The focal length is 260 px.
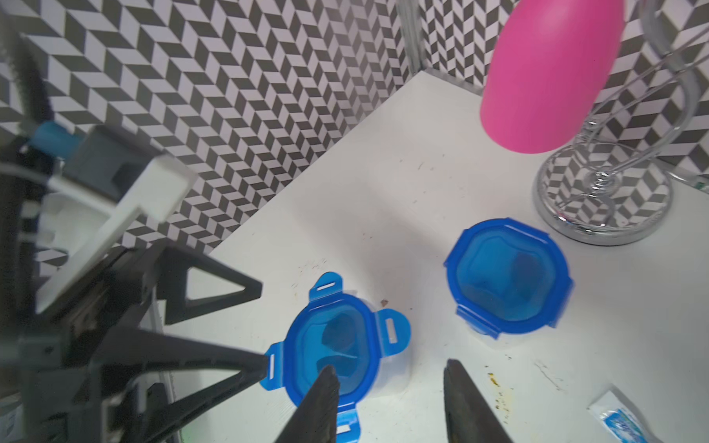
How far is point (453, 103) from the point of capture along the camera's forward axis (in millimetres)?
506

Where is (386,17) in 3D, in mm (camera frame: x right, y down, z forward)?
(67, -383, 535)

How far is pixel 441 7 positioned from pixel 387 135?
0.741 ft

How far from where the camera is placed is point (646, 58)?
0.28 metres

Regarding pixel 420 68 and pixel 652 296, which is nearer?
pixel 652 296

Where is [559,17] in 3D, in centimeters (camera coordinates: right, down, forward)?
(11.5, -10.7, 14.1)

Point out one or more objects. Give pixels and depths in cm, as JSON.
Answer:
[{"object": "clipped jar", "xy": [508, 274], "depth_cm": 18.8}]

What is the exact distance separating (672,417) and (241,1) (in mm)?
668

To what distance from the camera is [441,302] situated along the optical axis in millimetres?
330

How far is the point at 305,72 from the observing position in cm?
49.9

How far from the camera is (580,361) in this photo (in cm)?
25.3

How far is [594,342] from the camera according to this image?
0.838 feet

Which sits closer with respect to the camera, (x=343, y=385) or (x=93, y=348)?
(x=93, y=348)

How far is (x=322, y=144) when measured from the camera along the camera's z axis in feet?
1.96

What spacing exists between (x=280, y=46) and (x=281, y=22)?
0.03 meters

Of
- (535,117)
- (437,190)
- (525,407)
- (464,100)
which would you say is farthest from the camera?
(464,100)

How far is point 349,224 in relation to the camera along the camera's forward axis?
1.446 ft

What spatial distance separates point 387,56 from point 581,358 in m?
0.59
